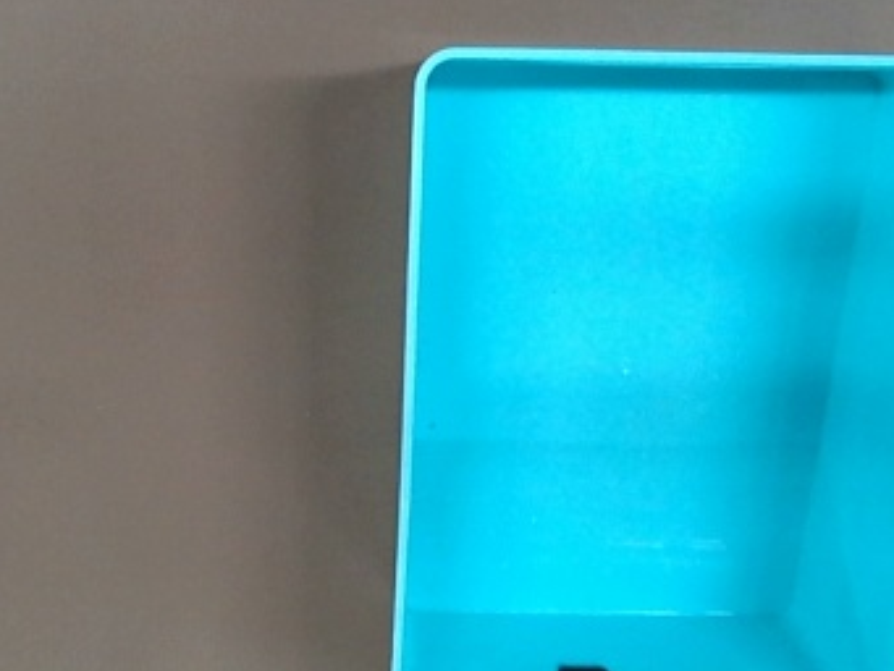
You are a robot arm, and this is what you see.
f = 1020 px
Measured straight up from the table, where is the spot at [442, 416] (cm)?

Approx. 0.0 cm.

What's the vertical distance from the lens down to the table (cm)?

Approx. 49.0 cm.

